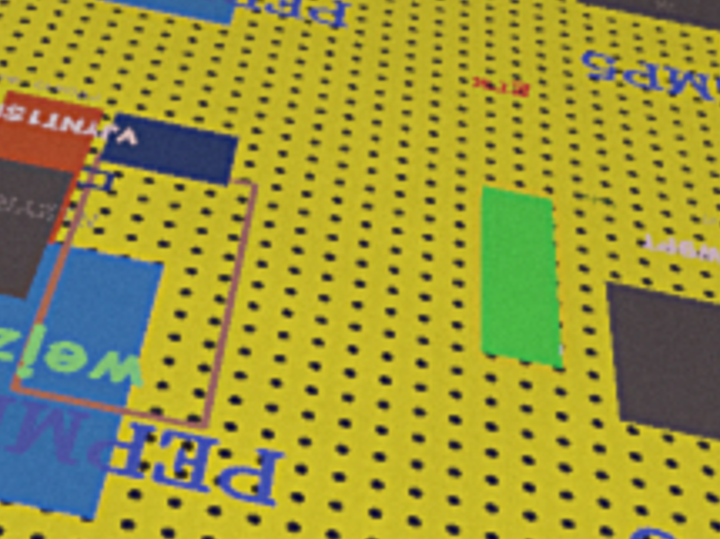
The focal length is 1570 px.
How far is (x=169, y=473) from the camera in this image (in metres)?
0.364

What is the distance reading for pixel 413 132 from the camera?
496mm

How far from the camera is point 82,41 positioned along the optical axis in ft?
1.638

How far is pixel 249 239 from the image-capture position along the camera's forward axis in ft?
1.434

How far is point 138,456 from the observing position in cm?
36.6

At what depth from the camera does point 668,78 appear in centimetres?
55.4

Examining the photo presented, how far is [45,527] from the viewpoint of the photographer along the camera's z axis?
0.344 metres

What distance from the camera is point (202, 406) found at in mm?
383
